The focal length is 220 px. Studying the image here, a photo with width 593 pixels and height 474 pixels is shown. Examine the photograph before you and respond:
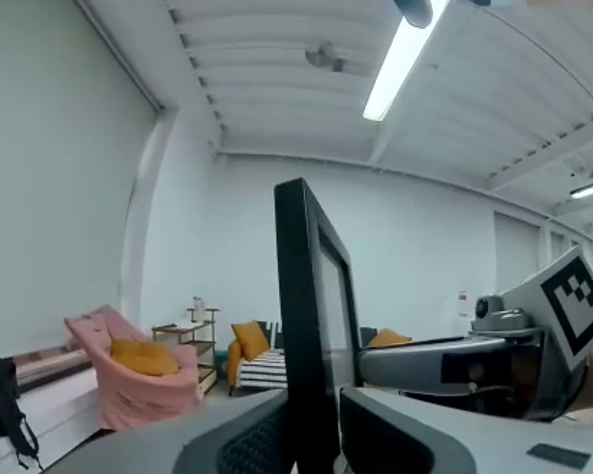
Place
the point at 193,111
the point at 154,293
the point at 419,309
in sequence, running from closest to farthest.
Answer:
the point at 154,293 < the point at 193,111 < the point at 419,309

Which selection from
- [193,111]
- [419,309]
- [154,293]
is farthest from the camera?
[419,309]

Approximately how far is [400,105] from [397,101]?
65mm

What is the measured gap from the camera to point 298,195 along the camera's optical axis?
0.337 feet

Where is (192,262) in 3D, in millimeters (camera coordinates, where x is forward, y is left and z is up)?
(2321, 1158, -256)

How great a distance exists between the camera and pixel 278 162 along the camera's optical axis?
2.929m

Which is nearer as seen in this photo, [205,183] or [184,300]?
[184,300]

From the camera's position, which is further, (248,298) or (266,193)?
(266,193)

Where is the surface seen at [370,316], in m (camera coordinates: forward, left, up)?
(2.402, -0.895, -0.949)

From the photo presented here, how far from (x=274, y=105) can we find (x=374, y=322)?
2.749 m

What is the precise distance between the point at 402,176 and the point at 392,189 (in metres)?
0.286

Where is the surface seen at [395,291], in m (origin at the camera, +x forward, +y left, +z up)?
(2.468, -1.230, -0.659)

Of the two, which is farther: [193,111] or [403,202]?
[403,202]

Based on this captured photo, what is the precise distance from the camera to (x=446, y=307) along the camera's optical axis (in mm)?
2378

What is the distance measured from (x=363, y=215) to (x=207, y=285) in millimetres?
2118

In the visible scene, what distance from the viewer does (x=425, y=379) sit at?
10.6cm

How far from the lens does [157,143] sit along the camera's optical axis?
178.3cm

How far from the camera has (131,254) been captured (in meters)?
1.535

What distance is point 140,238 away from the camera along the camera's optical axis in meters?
1.568

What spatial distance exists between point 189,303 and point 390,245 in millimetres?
2484

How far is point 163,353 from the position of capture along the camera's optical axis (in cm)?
108.4

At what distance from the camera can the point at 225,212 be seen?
2750mm

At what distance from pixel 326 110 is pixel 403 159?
1.296 metres
